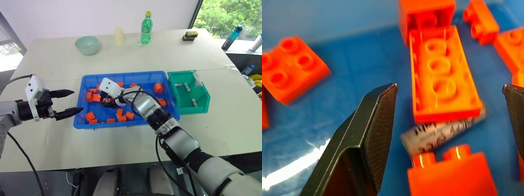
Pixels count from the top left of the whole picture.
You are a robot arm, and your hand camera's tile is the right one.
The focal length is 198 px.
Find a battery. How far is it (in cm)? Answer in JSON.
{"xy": [440, 132], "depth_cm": 10.8}
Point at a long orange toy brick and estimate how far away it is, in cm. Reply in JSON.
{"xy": [443, 78], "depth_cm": 11.0}
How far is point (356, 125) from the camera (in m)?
0.067
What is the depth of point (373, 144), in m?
0.066
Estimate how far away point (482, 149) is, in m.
0.112
